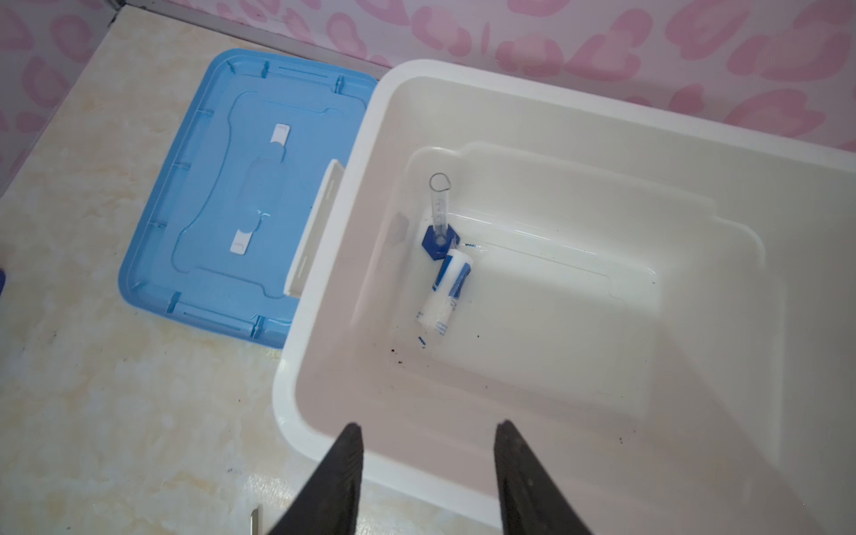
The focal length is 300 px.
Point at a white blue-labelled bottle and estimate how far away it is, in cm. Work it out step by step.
Position in the image: (447, 286)
Edges: (428, 330), (465, 253)
Span in the image = sqrt((465 - 428)**2 + (330 - 253)**2) = 85 px
True span ~ 8.4 cm
Depth = focal length * true span / span in the image = 300 * 8.4 / 85 = 29.6 cm
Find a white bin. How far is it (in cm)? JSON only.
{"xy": [602, 134], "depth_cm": 20.1}
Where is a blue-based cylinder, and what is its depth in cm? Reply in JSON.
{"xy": [437, 217], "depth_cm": 30.4}
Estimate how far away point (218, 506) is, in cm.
30.9
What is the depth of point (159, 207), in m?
0.372
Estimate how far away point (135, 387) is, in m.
0.337
